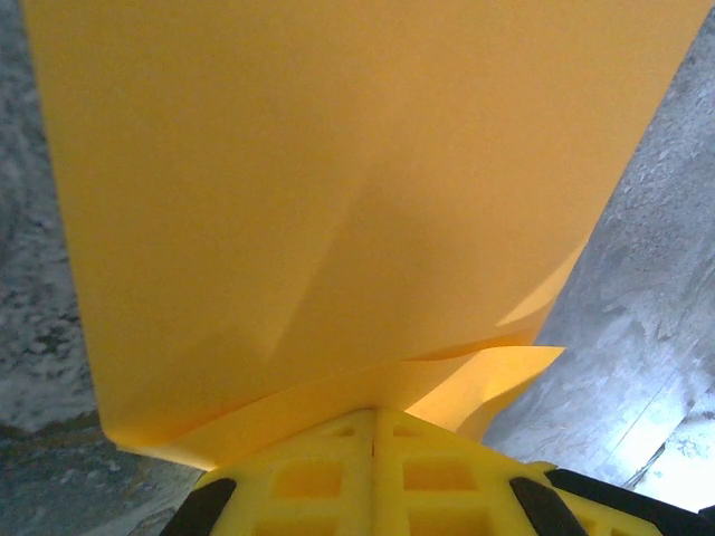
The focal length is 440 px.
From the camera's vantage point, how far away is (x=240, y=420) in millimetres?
69

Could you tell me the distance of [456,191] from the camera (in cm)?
7.1

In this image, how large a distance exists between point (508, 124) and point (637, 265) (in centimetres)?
9.9

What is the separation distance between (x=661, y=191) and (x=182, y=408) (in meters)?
0.129

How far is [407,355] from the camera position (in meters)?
0.087

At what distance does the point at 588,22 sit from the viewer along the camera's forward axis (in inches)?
2.63

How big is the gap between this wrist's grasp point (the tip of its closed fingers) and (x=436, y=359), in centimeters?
2.1

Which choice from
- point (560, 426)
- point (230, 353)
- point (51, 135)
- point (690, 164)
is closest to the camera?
point (51, 135)

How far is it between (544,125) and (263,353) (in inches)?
2.35

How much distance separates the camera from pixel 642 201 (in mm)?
116

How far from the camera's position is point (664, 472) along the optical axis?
0.626m

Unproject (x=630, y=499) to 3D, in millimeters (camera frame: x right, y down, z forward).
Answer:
(67, 58, 108)

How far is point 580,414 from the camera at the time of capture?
0.204 metres

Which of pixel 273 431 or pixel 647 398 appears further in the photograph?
pixel 647 398

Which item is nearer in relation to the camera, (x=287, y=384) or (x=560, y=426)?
(x=287, y=384)

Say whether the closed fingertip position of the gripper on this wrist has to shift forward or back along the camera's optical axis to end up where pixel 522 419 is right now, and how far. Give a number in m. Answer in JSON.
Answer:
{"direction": "forward", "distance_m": 0.062}

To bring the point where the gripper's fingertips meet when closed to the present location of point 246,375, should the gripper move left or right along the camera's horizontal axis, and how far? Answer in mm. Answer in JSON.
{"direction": "left", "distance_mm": 19}

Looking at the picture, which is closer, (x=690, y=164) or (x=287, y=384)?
(x=287, y=384)

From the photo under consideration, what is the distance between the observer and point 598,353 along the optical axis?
16.7 centimetres

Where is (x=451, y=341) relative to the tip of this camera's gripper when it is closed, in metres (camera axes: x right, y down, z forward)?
(0.018, -0.019, 0.001)

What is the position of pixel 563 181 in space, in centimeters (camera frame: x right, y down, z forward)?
(4.0, -1.7, 8.7)

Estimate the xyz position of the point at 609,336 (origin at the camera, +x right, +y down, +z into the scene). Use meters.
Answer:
(0.093, 0.026, 0.164)

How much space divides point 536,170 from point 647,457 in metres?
0.592

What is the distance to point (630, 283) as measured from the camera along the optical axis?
14.6cm

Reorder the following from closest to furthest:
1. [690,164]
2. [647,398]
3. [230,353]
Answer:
1. [230,353]
2. [690,164]
3. [647,398]

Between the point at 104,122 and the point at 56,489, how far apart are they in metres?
0.048
